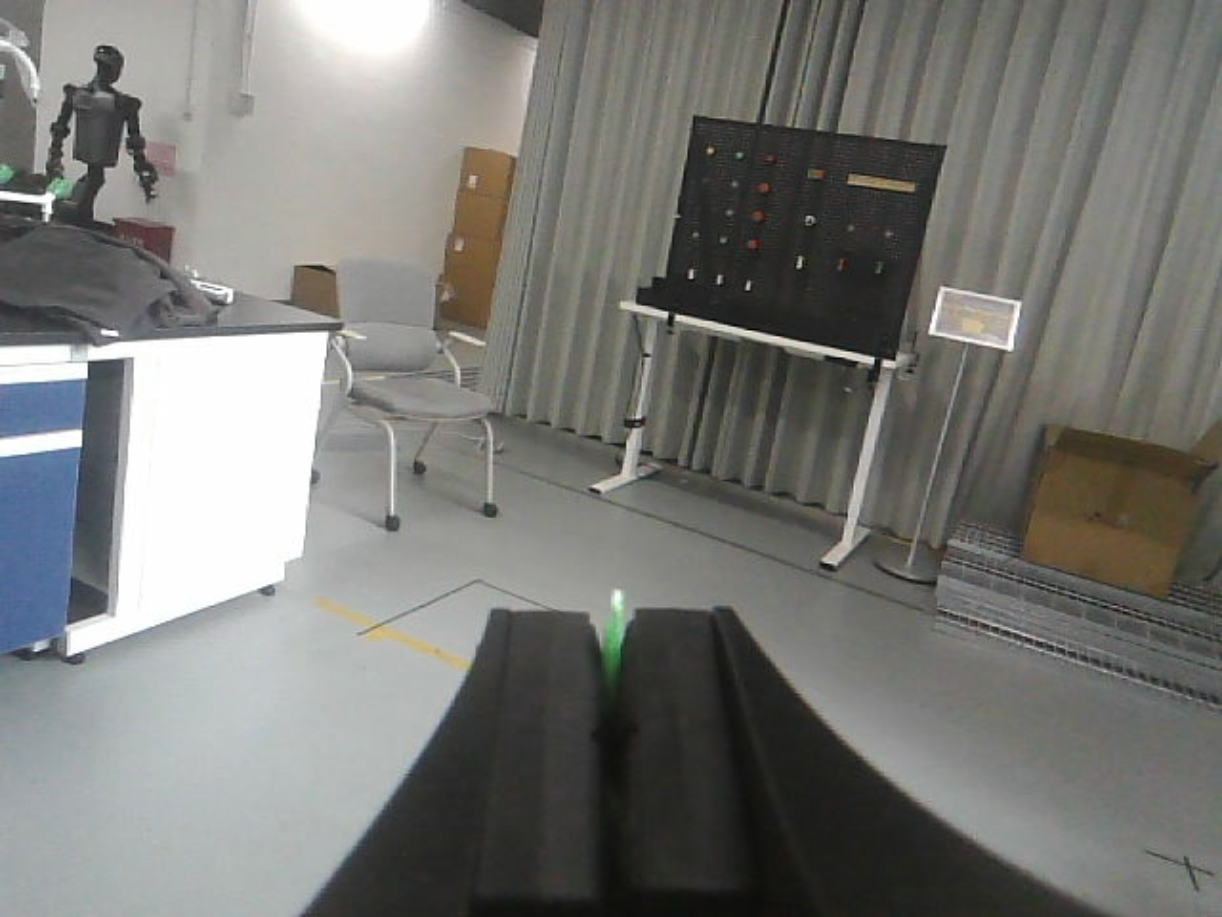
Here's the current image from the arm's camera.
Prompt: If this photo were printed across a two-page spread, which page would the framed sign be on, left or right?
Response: Right.

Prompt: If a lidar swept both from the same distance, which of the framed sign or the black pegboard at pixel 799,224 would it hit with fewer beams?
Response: The framed sign.

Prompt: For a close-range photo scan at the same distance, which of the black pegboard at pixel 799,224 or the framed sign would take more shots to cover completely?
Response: The black pegboard.

